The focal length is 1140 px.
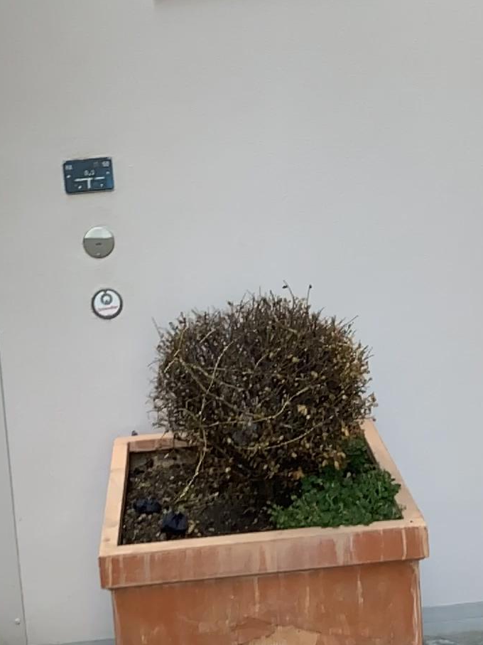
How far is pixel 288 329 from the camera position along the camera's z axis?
210 centimetres

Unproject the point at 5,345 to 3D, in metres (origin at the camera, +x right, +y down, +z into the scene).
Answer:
(-0.53, 0.05, 2.55)

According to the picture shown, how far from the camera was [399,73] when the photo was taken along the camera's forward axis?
250cm

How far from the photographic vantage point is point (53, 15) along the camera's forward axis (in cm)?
243

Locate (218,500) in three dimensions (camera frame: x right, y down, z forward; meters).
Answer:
(-0.04, 0.32, 2.15)

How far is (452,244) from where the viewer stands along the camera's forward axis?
258 cm

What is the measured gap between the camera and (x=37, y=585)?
105 inches

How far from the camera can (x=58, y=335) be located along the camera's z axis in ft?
8.41

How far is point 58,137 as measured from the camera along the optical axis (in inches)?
97.7

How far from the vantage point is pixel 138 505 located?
7.45ft

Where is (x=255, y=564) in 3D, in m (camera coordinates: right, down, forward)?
(0.02, 0.40, 2.00)

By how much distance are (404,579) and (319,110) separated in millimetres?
1021

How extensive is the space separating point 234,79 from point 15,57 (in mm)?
485

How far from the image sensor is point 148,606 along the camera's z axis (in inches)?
79.2
